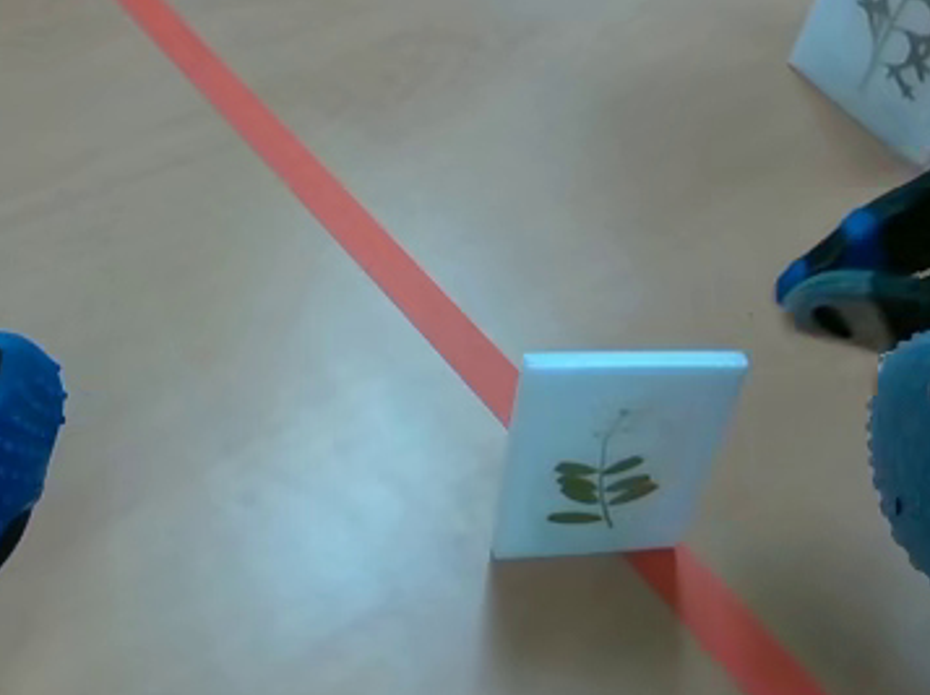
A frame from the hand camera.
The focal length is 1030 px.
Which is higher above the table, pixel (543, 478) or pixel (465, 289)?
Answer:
pixel (543, 478)
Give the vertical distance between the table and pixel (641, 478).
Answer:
around 38mm
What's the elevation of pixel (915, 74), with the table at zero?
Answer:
around 31mm
